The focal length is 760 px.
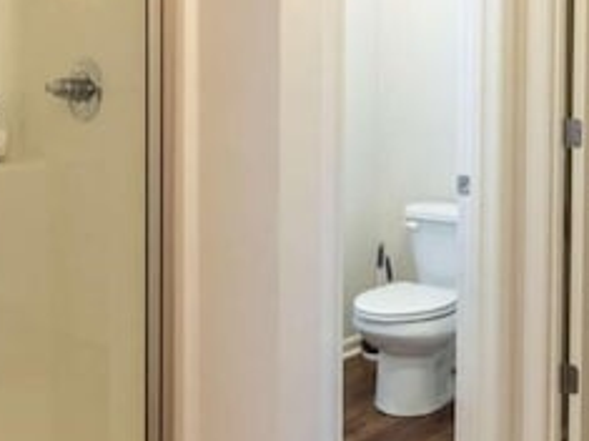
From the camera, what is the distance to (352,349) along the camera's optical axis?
11.6 feet

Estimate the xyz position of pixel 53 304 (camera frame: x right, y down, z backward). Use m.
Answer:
(-0.63, 0.21, -1.98)

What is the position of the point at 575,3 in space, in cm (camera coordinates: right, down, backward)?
(82, -64, -220)

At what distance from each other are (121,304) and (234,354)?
1.10 feet

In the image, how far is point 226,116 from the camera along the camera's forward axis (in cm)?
160

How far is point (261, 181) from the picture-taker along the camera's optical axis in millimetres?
1560

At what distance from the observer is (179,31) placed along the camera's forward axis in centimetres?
164

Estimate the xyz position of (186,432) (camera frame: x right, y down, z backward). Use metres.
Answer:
(-0.25, 0.46, -1.77)

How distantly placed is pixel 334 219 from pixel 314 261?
0.35 feet

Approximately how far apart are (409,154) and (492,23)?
4.60 feet

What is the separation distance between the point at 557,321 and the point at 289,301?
1.06 meters

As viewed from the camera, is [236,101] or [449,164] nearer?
[236,101]

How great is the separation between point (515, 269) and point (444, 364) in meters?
0.91

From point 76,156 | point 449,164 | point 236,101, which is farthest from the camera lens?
point 449,164

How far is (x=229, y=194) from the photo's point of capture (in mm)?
1628

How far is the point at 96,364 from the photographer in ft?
6.27

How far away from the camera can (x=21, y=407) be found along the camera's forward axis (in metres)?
2.03

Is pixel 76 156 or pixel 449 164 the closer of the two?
pixel 76 156

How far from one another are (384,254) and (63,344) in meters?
1.88

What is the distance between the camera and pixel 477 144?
218cm

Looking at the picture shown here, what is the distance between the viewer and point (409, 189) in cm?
351

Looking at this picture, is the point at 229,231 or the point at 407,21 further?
the point at 407,21

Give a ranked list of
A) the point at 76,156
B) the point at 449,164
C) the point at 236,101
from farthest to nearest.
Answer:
the point at 449,164, the point at 76,156, the point at 236,101
